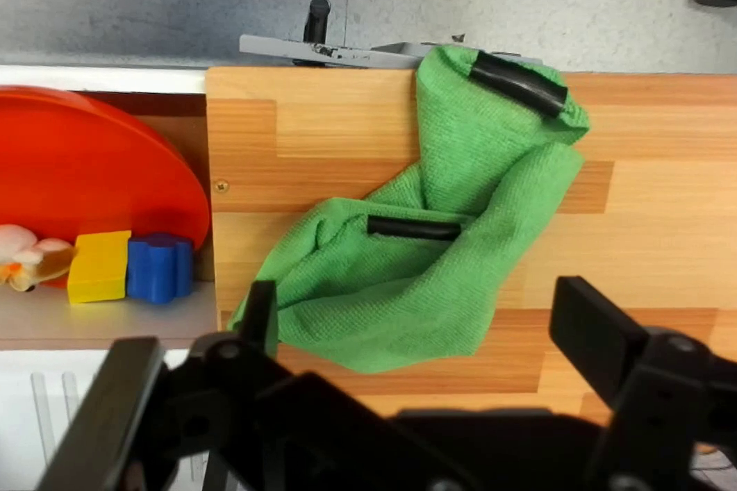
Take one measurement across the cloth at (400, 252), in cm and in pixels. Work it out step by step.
Actual span ~ 18.2 cm
Endpoints: (337, 363), (510, 60)
Span in pixels = sqrt((510 - 337)**2 + (363 - 60)**2) = 349 px
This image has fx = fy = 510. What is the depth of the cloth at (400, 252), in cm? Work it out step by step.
Distance = focal length * actual span / span in pixels = 510 * 18.2 / 349 = 26.6 cm
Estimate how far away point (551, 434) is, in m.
0.09
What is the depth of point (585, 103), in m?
0.28
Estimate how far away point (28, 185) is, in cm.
34.1
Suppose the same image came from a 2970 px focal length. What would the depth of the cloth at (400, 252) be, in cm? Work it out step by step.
Distance = focal length * actual span / span in pixels = 2970 * 18.2 / 349 = 154.9 cm
